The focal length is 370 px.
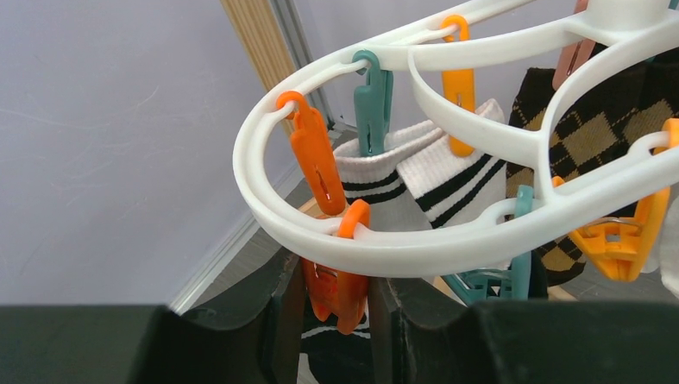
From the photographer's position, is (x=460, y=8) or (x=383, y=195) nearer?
(x=460, y=8)

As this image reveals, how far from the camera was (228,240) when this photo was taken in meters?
0.768

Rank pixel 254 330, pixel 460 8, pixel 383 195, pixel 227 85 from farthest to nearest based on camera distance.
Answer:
pixel 227 85
pixel 383 195
pixel 460 8
pixel 254 330

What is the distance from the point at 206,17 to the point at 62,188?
0.342 metres

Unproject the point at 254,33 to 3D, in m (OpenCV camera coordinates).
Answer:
(-0.100, -0.185, 0.439)

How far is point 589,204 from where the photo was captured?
0.101 m

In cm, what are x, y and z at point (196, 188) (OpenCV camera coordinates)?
(-27.1, -0.6, 70.8)

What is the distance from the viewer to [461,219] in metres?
0.240

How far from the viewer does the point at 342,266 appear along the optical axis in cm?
10.7

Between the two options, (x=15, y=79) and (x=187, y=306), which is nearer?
(x=15, y=79)

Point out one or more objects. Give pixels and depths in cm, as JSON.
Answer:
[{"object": "orange clip", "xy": [343, 291], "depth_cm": 12.2}]

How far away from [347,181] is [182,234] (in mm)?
575

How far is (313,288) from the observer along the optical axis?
0.429 feet

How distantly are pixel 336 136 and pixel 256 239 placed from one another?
319mm

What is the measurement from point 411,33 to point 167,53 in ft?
1.728

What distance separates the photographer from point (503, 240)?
0.098m

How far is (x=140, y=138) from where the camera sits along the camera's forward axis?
1.957 ft

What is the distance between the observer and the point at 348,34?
69.3 centimetres
